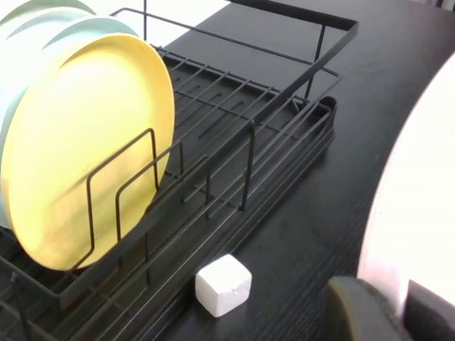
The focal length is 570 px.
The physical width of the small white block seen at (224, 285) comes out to 5 cm.
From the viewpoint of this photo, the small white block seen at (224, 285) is 47 cm away.
